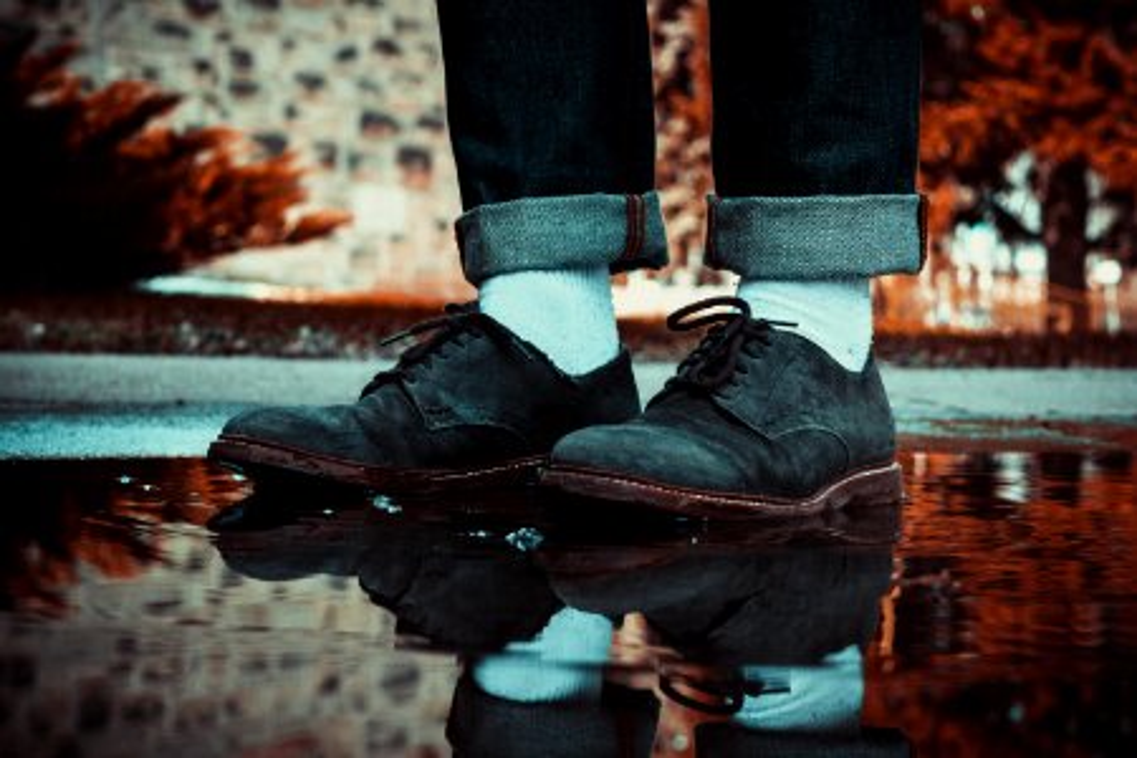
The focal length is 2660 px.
Operator: I want to know how far the rolled jeans cuff at (x=817, y=236) is from the camera.
1: 1.88 m
2: 3.79 m
Robot: 1
Operator: How far is the shoe sole at (x=728, y=501) from where the picture was taken?
1: 2.73 m
2: 1.74 m
Robot: 2
Operator: Guess how far the black suede shoe at (x=438, y=413) is from the lens.
1: 1.12 m
2: 1.93 m
3: 3.33 m
Robot: 2
